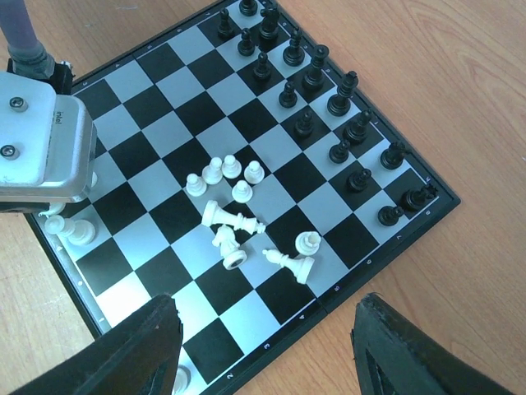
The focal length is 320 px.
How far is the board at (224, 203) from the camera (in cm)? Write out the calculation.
Real size ≈ 27.8 cm
Opposite edges: (107, 64), (321, 319)
Size in the image = √((321 - 107)² + (319 - 64)²) = 333 px
Distance from the camera = focal length · real size / size in the image = 320 · 27.8 / 333 = 26.7 cm
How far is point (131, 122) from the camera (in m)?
0.27
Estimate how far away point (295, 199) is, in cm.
25.3
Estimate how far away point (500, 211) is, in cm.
27.1
